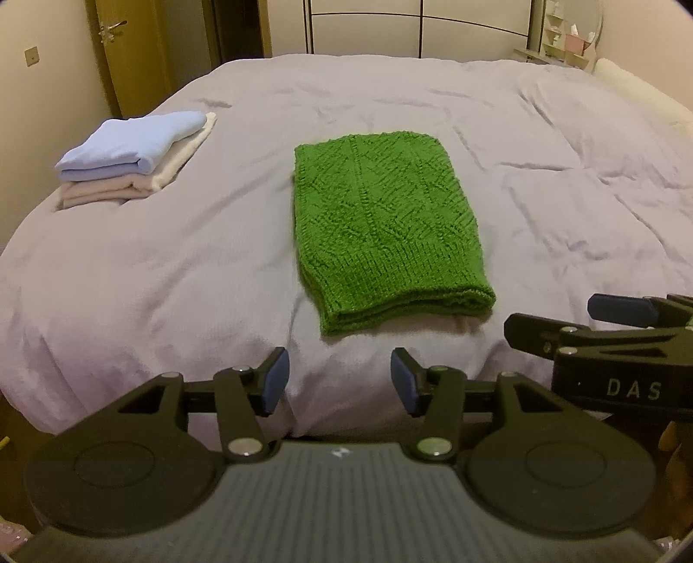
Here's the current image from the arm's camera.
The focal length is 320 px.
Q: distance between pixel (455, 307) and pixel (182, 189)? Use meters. Best guess: 0.425 meters.
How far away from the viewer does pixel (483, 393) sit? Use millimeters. Depth: 85 millimeters.
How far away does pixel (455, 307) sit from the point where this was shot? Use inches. Somewhere near 11.2 inches.
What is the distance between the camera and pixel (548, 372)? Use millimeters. Somewhere near 249 millimeters.
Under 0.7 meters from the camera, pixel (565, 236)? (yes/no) Yes
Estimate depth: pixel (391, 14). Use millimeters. Estimated at 1629 millimeters.
